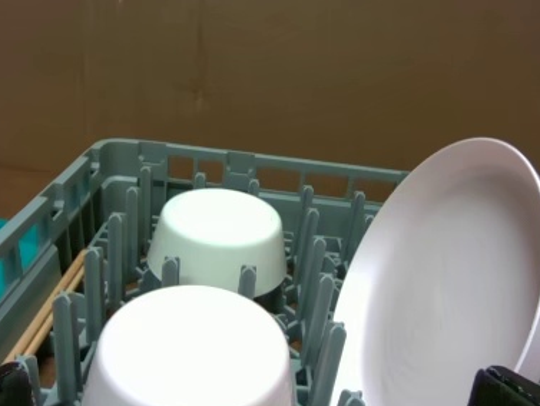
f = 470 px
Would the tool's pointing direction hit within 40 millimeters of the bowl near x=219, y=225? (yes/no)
No.
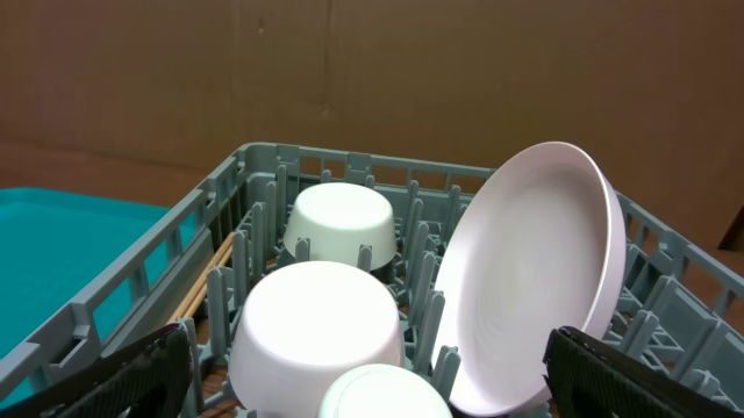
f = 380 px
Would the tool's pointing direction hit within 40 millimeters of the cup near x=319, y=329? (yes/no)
No.
